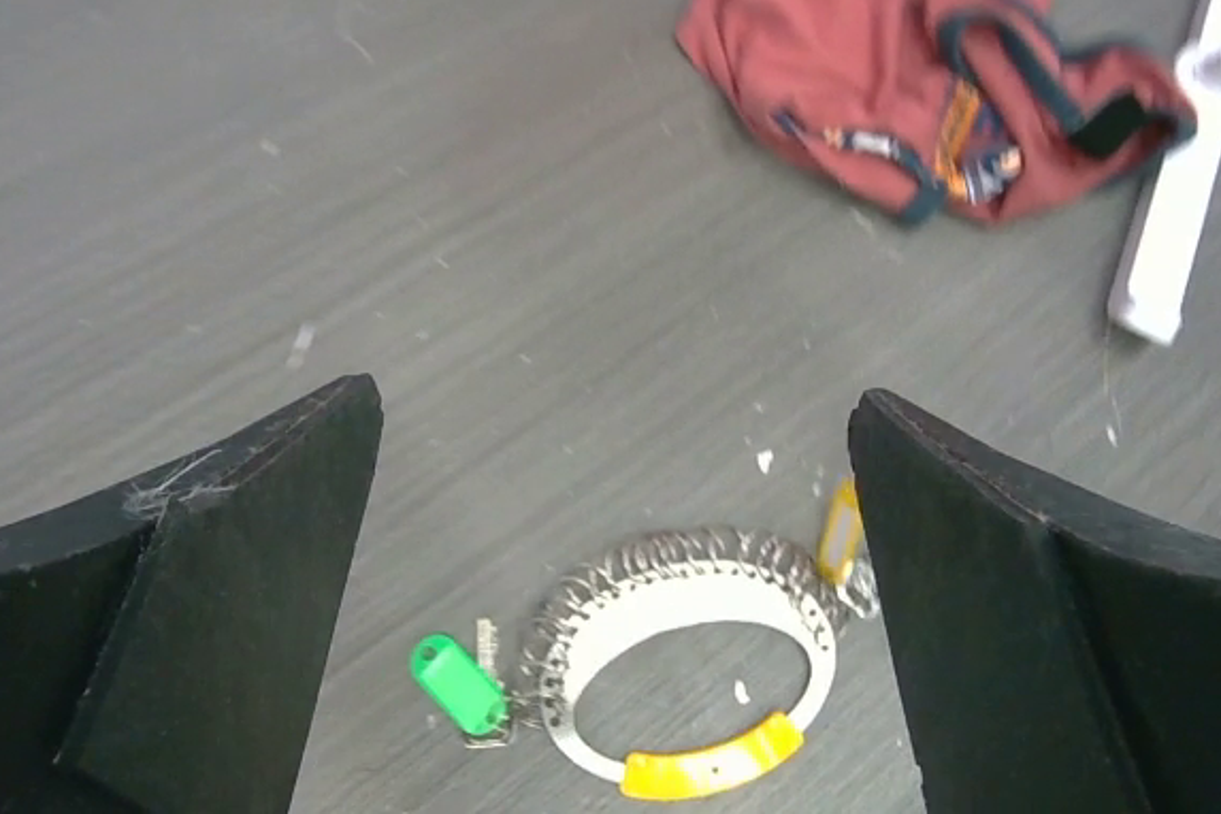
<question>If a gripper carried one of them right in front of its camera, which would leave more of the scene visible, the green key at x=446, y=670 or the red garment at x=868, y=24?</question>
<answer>the green key</answer>
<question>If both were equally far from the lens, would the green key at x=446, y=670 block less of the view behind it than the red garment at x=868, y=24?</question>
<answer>yes</answer>
